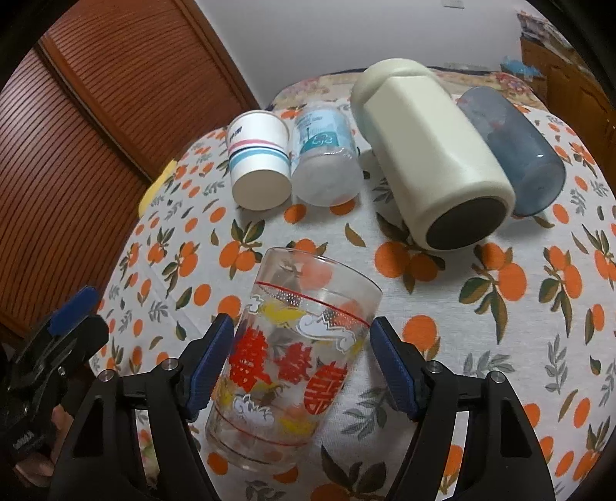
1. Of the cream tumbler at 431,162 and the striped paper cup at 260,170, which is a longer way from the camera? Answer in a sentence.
I think the striped paper cup.
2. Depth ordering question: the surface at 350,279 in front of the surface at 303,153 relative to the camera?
Yes
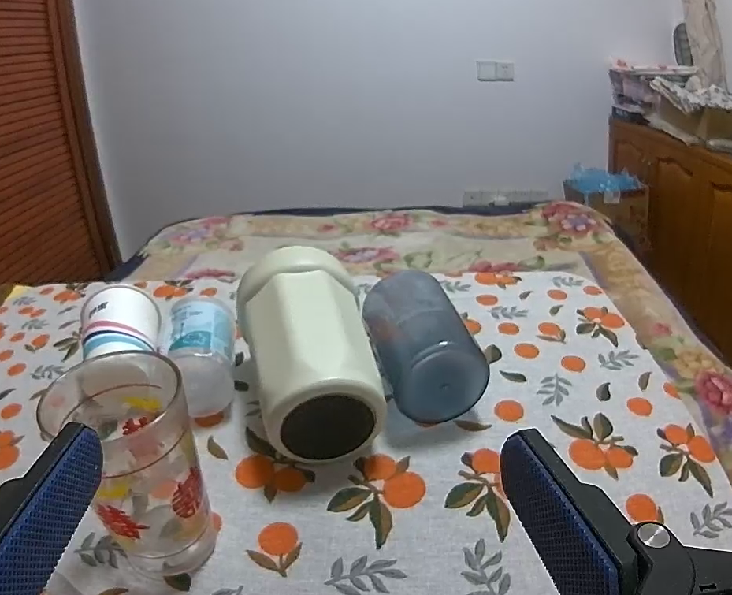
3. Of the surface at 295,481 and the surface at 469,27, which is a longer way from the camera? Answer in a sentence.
I think the surface at 469,27.
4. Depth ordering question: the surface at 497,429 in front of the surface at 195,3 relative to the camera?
Yes
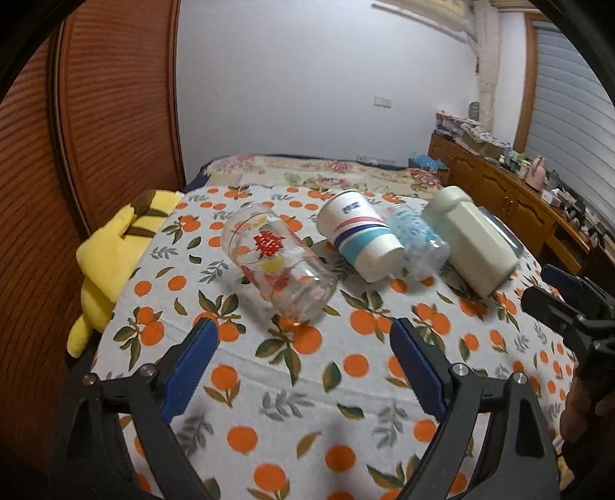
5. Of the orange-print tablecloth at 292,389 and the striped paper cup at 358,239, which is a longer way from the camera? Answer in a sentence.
I think the striped paper cup.
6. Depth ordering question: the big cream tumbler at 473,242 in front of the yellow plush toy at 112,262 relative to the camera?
Yes
